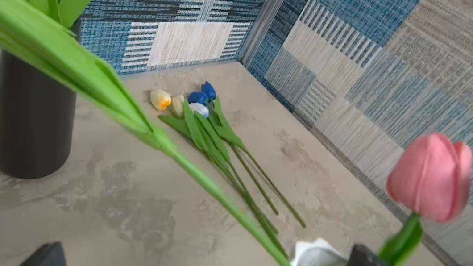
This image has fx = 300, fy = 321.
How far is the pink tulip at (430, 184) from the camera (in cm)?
16.5
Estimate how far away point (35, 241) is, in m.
0.35
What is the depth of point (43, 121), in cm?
35.7
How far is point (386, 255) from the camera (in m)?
0.18
